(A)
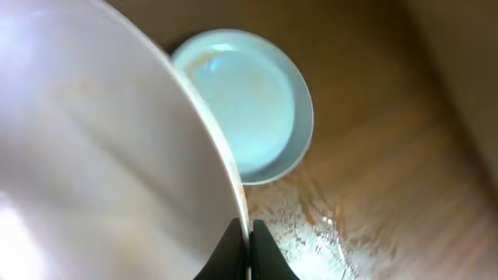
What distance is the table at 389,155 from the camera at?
About 40.3 cm
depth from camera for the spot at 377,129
About 40.7 cm
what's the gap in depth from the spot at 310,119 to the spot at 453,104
About 16.3 cm
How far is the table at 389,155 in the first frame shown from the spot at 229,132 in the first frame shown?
About 26.9 cm
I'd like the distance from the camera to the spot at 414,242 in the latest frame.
About 37.9 cm
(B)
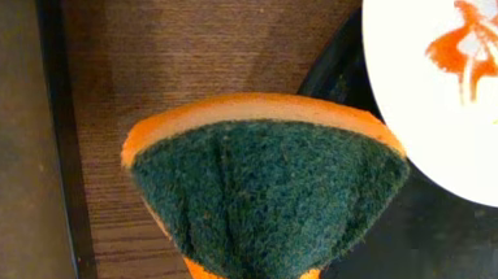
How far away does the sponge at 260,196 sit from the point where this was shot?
About 7.3 cm
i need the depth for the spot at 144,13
About 20.2 cm
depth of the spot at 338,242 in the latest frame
About 7.9 cm
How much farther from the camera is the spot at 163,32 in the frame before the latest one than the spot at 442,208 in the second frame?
9.3 cm
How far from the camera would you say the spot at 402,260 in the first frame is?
About 36.3 cm
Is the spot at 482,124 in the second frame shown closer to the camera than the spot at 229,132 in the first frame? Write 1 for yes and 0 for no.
1
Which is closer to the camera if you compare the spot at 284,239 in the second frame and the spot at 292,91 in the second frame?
The spot at 284,239 in the second frame
